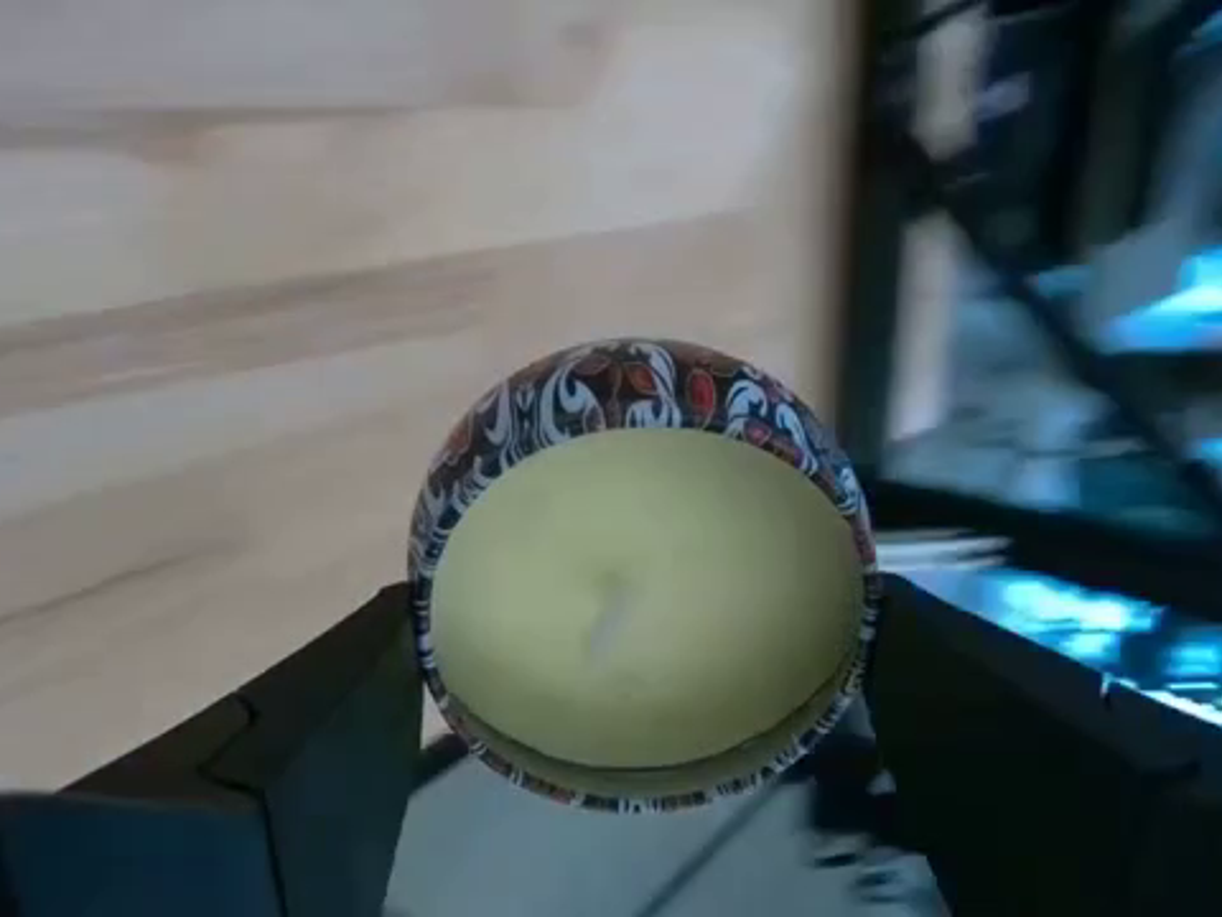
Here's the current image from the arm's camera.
[request] How far away from the viewer does the candle at (642, 602) sit, in inches? Leave out the unit.
[reply] 4.2
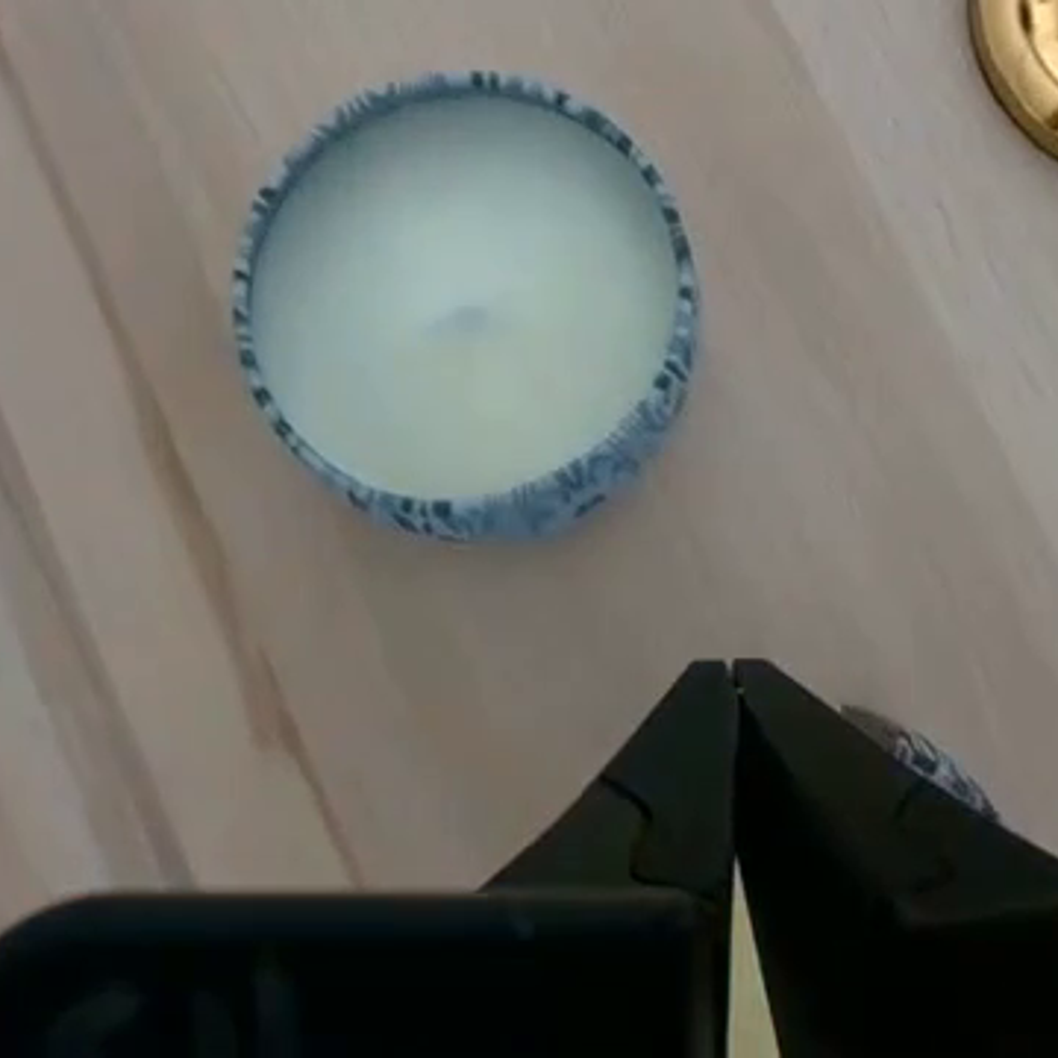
[request] How far away from the viewer does the blue-patterned candle at (468, 304) sit, in inches? Leave out the unit.
[reply] 5.0
